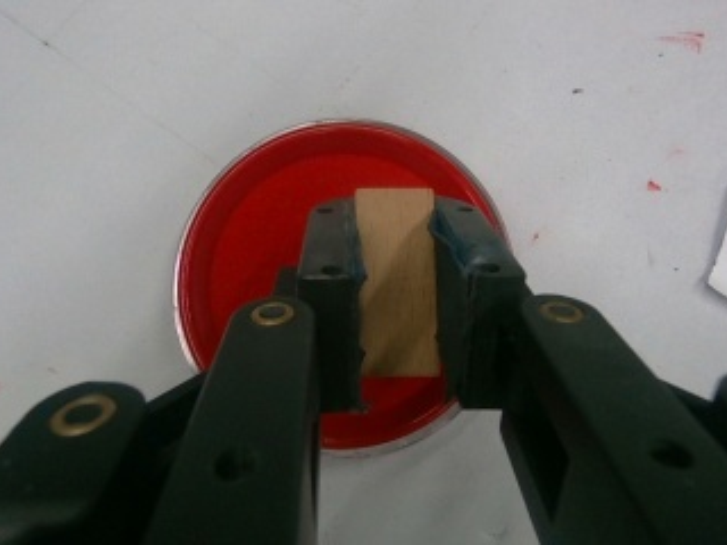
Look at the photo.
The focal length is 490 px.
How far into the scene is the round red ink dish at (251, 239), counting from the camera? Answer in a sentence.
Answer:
The distance between the camera and the round red ink dish at (251, 239) comes out to 11.7 cm.
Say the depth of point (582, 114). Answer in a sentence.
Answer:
From the viewpoint of this photo, point (582, 114) is 13.1 cm away.
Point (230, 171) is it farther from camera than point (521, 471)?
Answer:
yes
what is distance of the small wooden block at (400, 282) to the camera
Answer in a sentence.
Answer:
By my estimate, the small wooden block at (400, 282) is 10.1 cm from the camera.
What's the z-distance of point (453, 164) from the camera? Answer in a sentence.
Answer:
From the viewpoint of this photo, point (453, 164) is 11.7 cm away.
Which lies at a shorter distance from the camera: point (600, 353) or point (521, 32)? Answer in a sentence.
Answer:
In the depth comparison of point (600, 353) and point (521, 32), the closer one is point (600, 353).
